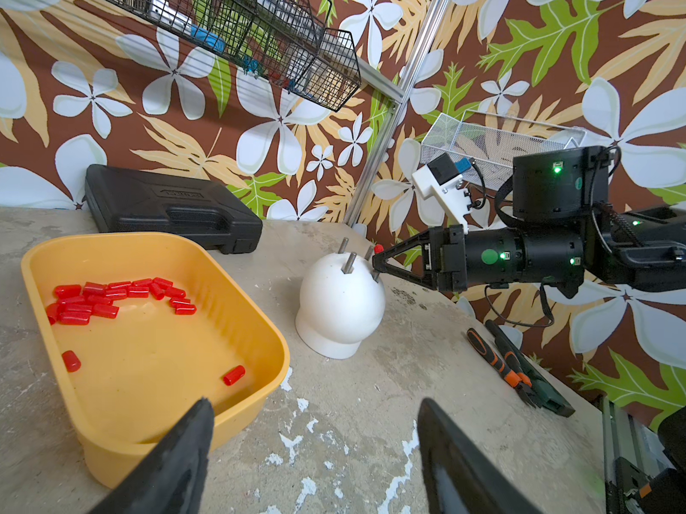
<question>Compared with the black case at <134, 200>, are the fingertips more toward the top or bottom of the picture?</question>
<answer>The fingertips are nearer the bottom of the picture than the black case at <134, 200>.</answer>
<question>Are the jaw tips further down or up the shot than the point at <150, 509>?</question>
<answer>In the shot, the jaw tips appear further up.</answer>
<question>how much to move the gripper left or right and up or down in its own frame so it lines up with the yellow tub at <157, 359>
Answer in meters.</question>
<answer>You'd move 0.159 meters left and 0.129 meters down.</answer>
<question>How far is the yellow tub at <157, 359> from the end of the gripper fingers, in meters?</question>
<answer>I'd put it at 0.252 meters.</answer>
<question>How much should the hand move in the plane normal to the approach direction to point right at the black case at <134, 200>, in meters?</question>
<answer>It's 0.259 meters left and 0.035 meters down.</answer>
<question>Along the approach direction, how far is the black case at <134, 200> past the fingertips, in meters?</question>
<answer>0.331 meters ahead.</answer>
